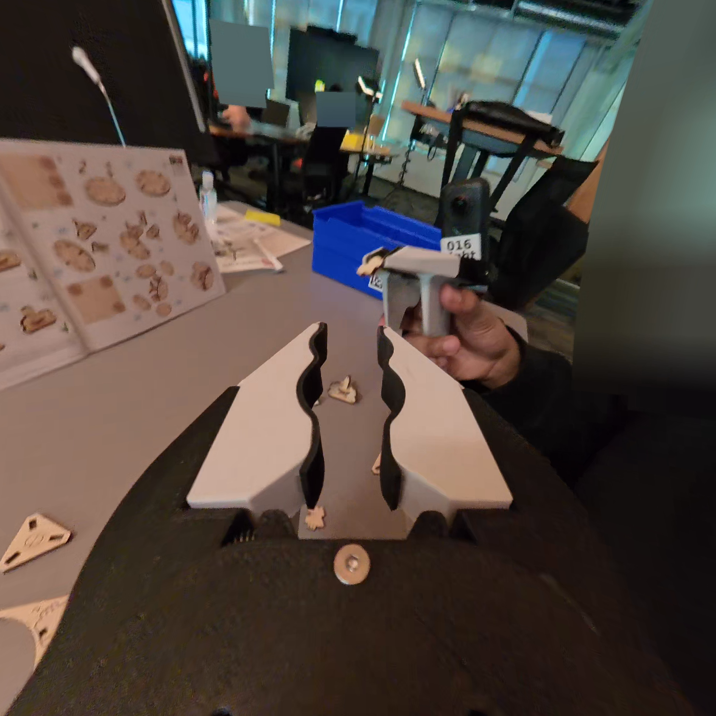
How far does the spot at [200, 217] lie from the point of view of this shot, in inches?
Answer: I'd say 15.0 in.
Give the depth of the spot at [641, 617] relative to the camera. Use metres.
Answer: It's about 0.199 m away.
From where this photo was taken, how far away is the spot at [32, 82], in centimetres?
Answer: The spot at [32, 82] sits about 24.4 cm away.
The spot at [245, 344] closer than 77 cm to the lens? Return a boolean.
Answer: True
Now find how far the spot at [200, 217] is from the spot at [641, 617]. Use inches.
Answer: Roughly 21.5 in.
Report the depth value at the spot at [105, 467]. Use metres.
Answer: I'd estimate 0.217 m.
